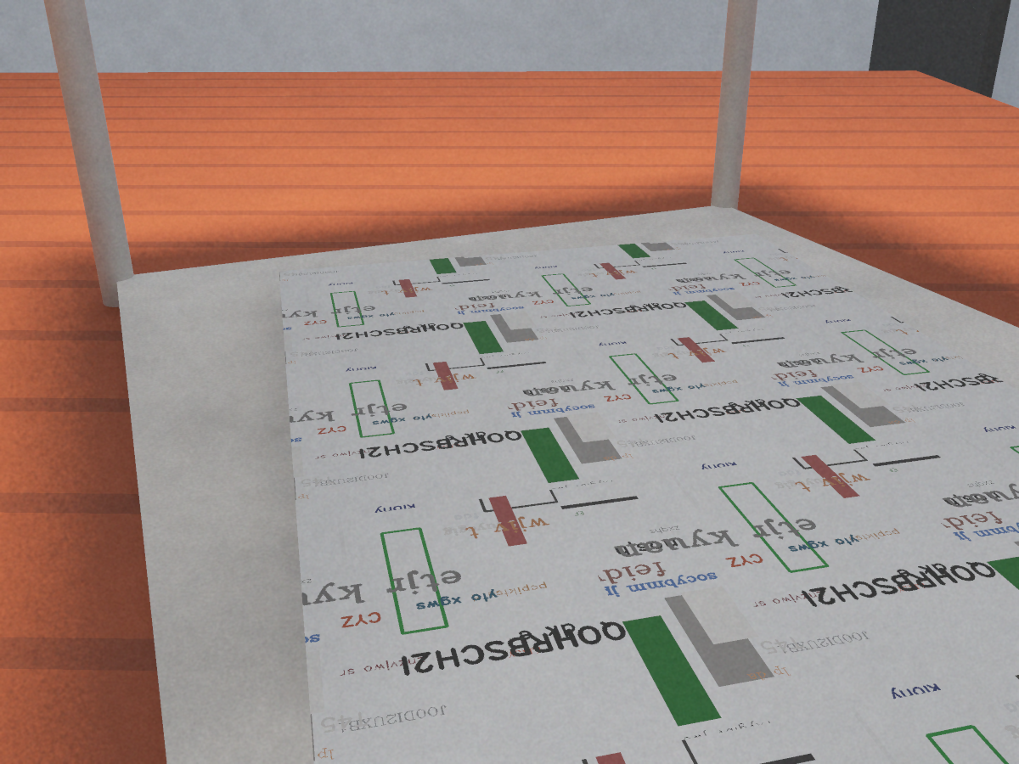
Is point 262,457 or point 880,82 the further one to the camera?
point 880,82

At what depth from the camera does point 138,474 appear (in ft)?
0.689

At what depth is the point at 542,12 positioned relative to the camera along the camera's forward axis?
289.3cm

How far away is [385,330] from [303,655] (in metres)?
0.118

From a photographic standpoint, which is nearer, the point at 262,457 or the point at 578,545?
the point at 578,545

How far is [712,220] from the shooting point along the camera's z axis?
393 millimetres

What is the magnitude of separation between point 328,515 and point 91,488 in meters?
0.080

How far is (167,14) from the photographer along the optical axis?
2.750 m

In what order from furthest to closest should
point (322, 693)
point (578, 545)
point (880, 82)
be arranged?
point (880, 82)
point (578, 545)
point (322, 693)

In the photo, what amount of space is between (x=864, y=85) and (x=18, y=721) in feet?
2.640

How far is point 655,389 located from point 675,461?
0.111ft

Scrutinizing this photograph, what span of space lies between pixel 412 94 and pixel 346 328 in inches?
21.75

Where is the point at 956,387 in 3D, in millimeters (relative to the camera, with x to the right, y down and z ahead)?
(105, 1, 225)

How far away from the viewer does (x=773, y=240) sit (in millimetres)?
366

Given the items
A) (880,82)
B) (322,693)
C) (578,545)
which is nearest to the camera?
(322,693)

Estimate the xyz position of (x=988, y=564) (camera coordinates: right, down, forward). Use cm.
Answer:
(8.1, 3.1, 16.3)

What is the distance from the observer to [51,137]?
0.615 meters

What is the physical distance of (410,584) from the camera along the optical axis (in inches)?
6.24

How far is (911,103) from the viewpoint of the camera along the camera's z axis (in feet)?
2.342

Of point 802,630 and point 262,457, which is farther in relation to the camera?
point 262,457

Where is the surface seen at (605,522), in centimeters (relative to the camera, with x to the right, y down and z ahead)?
(1.8, 2.6, 17.5)

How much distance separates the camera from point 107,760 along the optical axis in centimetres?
15.0

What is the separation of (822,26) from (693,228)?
299.8 centimetres
